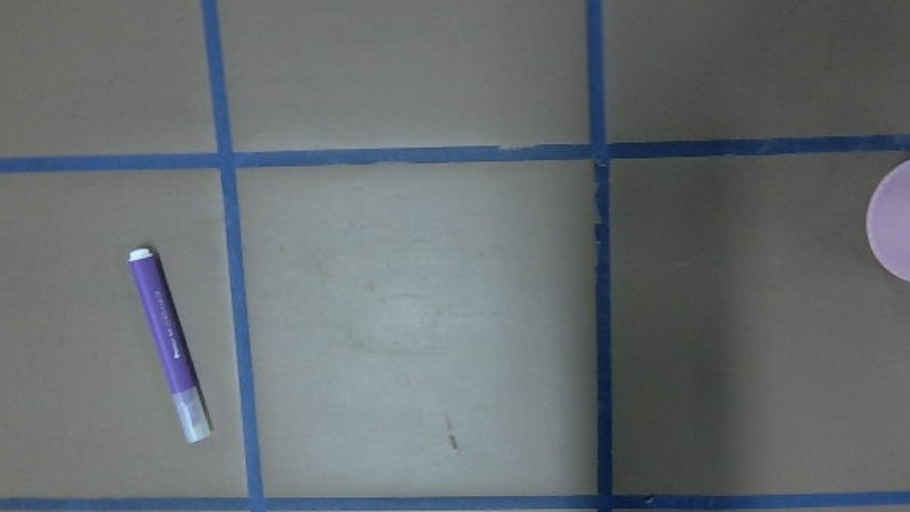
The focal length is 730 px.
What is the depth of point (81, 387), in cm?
50.3
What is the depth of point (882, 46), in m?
0.452
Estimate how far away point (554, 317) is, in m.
0.486
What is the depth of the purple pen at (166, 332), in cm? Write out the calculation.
Physical size ≈ 13.5 cm
Edge pixels: (139, 247), (201, 437)
Size in the image = √((201 - 139)² + (437 - 247)²) = 200 px
Depth = focal length · physical size / size in the image = 730 · 13.5 / 200 = 49.3 cm
